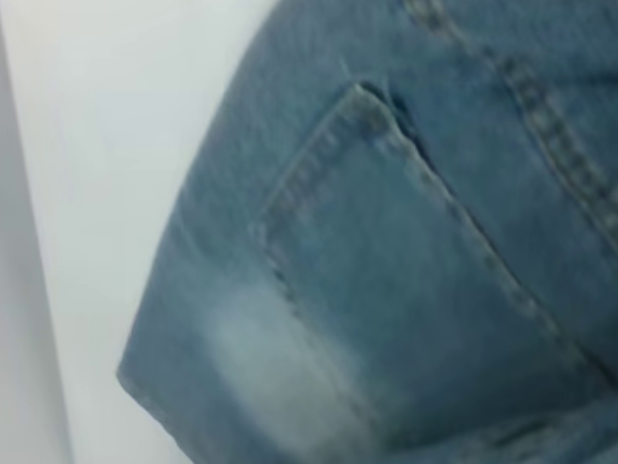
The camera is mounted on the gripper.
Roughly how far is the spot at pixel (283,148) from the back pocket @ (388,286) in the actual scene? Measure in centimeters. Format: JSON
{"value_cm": 4.7}
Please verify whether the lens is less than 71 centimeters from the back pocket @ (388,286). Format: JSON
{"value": true}
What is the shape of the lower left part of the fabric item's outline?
A pointed corner
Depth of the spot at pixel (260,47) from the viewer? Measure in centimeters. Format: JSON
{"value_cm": 27.1}
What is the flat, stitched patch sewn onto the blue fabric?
A pocket
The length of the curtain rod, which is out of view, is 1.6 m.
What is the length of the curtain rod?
The length of the curtain rod is 1.6 m.
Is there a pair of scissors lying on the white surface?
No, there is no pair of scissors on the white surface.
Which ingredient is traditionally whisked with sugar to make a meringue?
Egg whites
